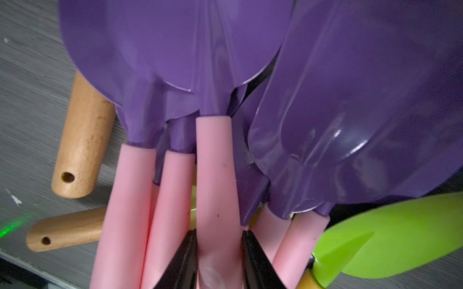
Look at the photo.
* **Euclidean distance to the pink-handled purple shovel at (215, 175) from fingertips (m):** 0.043
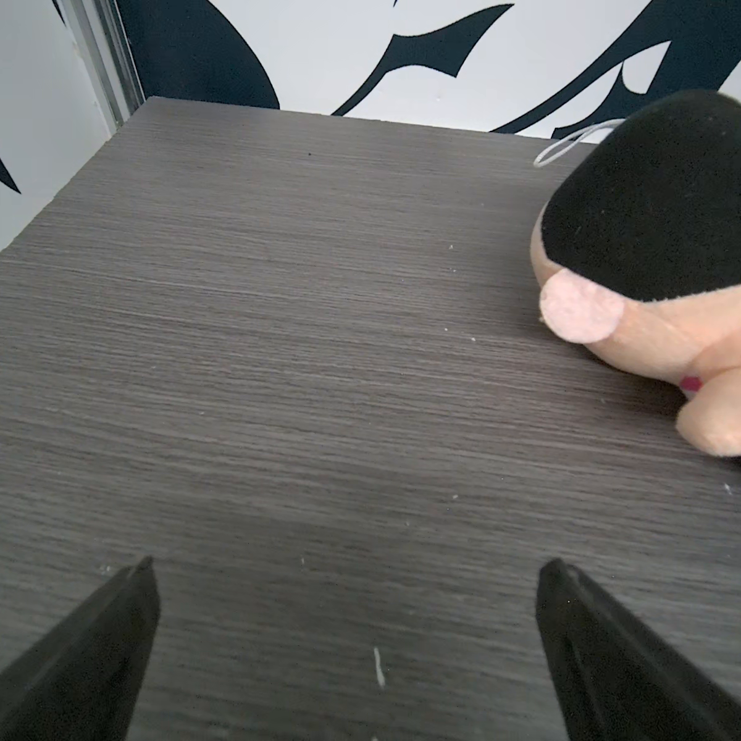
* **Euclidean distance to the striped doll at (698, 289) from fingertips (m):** 0.158
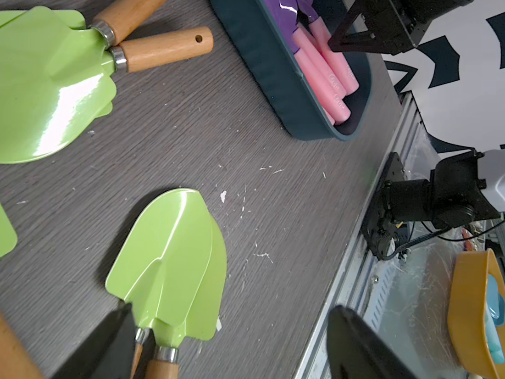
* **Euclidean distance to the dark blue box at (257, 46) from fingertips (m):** 0.264
